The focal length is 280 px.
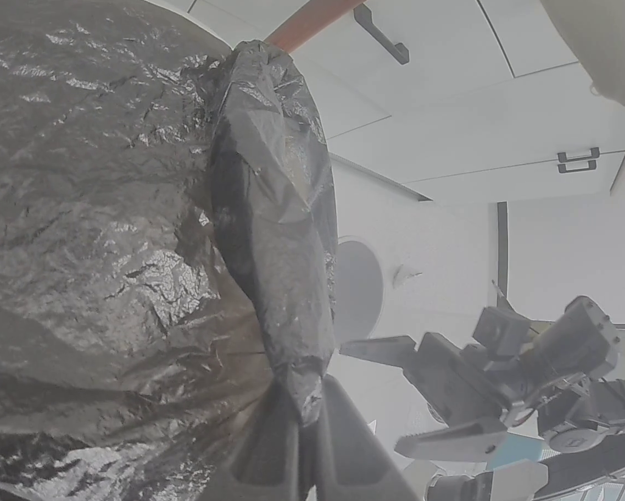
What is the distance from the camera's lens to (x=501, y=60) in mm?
285

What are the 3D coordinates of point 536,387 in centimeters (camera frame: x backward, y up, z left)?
(-18.3, -11.3, -17.9)

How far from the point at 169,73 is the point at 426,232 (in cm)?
130.7

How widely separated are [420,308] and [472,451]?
3.861 feet

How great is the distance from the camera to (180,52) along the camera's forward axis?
124 mm

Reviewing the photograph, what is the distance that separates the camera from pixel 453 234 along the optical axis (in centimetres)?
153.9

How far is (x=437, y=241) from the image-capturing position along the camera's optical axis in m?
1.362

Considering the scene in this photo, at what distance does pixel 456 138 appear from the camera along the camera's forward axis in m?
0.530

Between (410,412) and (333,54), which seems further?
(410,412)

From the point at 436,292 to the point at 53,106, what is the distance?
148.8 cm

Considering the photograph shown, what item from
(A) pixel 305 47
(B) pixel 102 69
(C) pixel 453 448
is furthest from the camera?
(A) pixel 305 47

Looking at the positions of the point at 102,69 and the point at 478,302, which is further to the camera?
the point at 478,302

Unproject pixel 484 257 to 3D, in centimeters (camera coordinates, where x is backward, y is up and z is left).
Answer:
(-199.1, -6.7, -130.8)

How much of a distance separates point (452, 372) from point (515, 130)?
1.664ft

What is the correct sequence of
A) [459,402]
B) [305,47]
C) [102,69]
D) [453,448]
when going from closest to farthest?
1. [102,69]
2. [453,448]
3. [459,402]
4. [305,47]

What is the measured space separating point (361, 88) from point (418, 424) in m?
1.505

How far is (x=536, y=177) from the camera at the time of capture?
677mm

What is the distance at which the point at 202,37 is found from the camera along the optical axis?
131mm

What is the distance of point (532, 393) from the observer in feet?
0.600

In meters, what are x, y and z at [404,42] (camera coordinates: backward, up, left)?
(-0.285, 0.251, -0.115)

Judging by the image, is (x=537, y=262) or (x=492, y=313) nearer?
(x=492, y=313)

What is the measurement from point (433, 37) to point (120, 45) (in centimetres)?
33.1

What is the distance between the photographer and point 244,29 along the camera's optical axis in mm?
277
